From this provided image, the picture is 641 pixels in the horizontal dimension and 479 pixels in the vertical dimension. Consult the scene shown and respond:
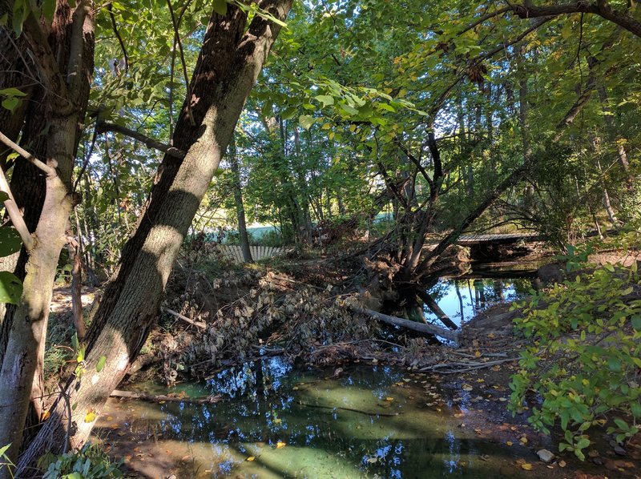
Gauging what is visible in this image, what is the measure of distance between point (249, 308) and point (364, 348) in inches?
83.5

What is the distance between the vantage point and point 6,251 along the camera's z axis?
1.55 meters

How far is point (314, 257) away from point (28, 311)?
11.1m

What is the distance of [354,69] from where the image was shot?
21.9 feet

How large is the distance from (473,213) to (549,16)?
20.7ft

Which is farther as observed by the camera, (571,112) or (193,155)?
(571,112)

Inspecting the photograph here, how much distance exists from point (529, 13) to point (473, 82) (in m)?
2.69

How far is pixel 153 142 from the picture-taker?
2141mm

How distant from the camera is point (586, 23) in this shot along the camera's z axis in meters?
5.05

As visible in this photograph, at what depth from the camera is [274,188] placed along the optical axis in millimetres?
12344

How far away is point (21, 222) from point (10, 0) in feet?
3.35

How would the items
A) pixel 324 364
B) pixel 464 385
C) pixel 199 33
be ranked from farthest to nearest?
pixel 199 33 → pixel 324 364 → pixel 464 385

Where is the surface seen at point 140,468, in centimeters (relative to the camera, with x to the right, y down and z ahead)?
(-176, 224, 368)

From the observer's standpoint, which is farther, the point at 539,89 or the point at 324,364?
the point at 539,89

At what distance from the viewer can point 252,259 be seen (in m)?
12.2

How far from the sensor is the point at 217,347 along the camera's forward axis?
6.40 m

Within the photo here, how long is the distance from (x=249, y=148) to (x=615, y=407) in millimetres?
12191

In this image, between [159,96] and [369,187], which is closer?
[159,96]

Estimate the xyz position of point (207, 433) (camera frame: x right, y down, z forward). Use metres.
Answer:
(-1.32, 2.28, 4.43)

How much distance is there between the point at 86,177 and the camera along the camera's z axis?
5.56 metres

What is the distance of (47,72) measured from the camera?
1.79 metres

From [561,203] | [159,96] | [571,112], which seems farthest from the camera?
[561,203]

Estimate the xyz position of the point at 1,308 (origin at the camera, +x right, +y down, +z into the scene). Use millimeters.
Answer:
(-1767, 384, 2086)
